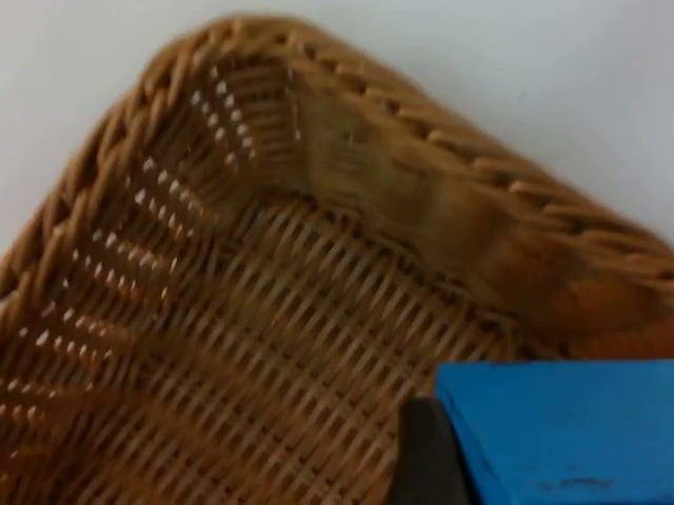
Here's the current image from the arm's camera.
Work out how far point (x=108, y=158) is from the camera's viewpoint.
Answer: Roughly 7 in.
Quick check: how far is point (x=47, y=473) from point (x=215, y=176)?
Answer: I'd say 5 in.
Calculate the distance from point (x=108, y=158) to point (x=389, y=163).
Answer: Around 3 in, point to point.
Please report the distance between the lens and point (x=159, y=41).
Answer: The camera is 10 in from point (x=159, y=41).
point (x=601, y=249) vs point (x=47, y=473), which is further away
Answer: Point (x=47, y=473) lies farther out.
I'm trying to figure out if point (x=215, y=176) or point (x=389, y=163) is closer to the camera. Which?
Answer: Pretty sure it's point (x=389, y=163).
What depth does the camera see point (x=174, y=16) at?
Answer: 10 in, roughly.
